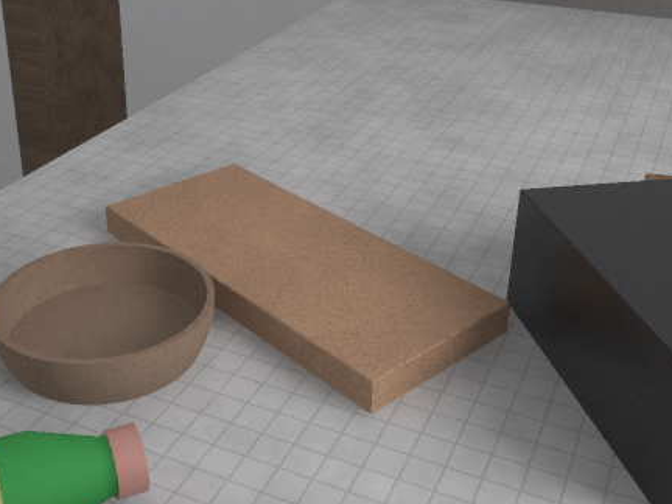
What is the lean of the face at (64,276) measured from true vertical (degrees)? 13°
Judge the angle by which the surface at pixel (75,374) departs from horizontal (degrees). 84°
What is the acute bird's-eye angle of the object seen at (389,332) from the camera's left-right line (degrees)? 46°
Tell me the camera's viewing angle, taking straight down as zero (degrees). 60°
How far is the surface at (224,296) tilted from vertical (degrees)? 1°
